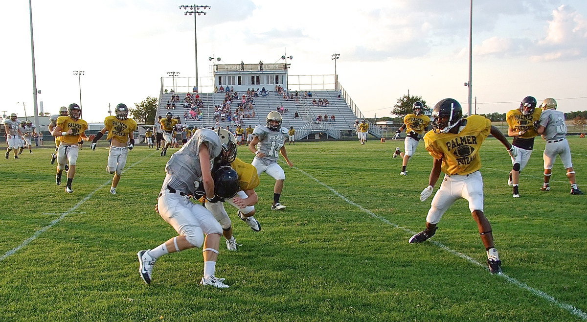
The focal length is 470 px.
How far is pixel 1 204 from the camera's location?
8328 mm

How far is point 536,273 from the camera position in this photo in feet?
14.4

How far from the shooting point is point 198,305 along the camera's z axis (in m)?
3.74

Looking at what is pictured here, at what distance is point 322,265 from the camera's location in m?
4.70

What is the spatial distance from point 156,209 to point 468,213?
4.79 m

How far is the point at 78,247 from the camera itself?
5457 millimetres

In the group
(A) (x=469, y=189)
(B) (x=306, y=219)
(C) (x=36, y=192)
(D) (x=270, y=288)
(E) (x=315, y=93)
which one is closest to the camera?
(D) (x=270, y=288)

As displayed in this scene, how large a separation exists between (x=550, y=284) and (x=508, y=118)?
18.3 feet

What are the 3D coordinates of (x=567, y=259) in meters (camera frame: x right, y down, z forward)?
(2.80, 1.00, 4.79)

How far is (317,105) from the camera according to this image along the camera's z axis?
5009 centimetres

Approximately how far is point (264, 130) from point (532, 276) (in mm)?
4935

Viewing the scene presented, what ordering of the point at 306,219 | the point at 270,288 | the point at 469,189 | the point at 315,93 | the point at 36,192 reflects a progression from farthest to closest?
the point at 315,93, the point at 36,192, the point at 306,219, the point at 469,189, the point at 270,288

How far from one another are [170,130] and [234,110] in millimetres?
26938

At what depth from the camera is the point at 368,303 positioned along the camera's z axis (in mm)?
3742

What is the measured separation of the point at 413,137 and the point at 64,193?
338 inches

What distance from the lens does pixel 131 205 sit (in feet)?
27.1

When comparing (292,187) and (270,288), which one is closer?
(270,288)

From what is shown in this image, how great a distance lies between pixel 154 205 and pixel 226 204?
50.1 inches

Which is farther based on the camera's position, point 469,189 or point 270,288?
point 469,189

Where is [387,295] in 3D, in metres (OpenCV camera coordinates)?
(0.78, 1.12, 3.89)

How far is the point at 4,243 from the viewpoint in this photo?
5598 mm

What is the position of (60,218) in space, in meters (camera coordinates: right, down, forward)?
(-3.53, 0.87, 7.09)

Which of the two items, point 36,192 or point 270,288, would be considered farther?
point 36,192
